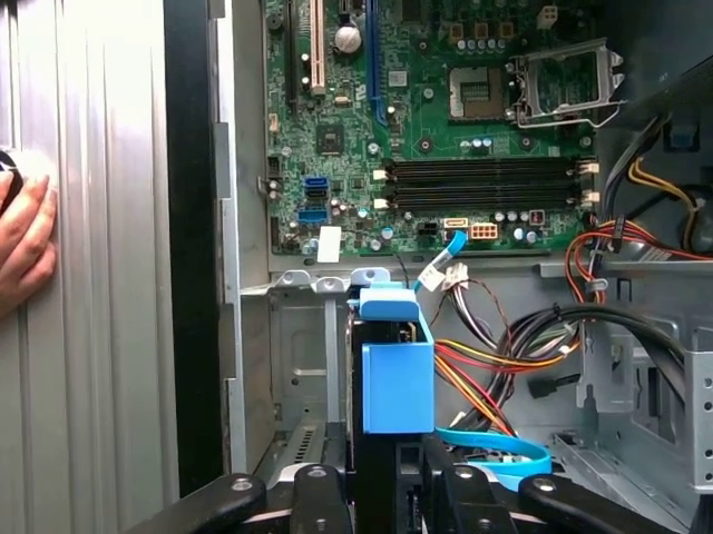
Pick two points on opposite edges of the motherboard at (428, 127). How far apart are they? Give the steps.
Physical size ≈ 24.3 cm
Edges: (266, 127), (595, 127)
Size in pixels = 595 − 266 = 329 px
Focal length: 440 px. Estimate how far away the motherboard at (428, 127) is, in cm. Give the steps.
Distance from the camera = focal length × physical size / size in pixels = 440 × 24.3 / 329 = 32.5 cm
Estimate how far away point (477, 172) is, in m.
0.322
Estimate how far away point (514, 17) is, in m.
0.322
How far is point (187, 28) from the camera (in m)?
0.176
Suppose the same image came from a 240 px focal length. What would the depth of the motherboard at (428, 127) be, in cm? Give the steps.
Distance from the camera = focal length × physical size / size in pixels = 240 × 24.3 / 329 = 17.7 cm
